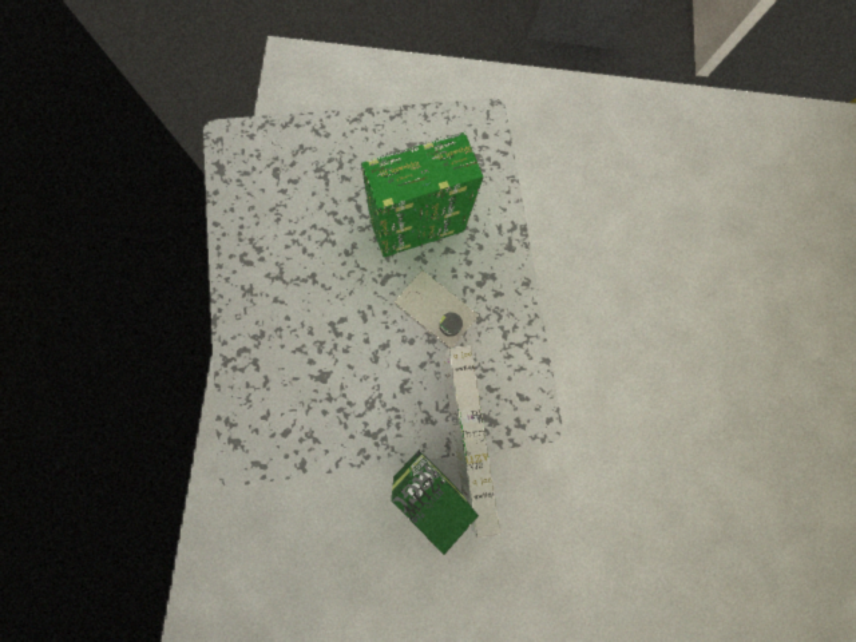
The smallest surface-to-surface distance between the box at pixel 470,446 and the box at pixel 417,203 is 13.6cm.
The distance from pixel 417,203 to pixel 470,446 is 23.9cm.
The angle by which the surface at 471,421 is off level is 0 degrees.
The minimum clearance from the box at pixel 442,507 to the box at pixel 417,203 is 22.7cm.
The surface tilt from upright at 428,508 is 90 degrees.
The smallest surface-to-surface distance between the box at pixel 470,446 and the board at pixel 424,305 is 0.6cm.
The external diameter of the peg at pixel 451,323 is 2.6cm.
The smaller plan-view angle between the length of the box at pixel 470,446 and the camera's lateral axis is 82 degrees.
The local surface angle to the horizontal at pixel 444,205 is 90 degrees.
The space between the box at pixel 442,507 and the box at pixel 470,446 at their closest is 0.5cm.
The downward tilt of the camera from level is 78 degrees.
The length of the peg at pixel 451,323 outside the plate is 1.4cm.
